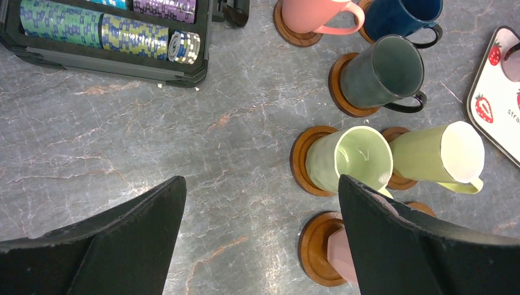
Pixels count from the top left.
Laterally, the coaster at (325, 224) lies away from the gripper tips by 96 millimetres to the right.
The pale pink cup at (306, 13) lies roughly 305 millimetres from the fingertips.
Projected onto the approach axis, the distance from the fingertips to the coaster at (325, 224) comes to 85 millimetres.
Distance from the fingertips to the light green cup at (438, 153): 295 millimetres.
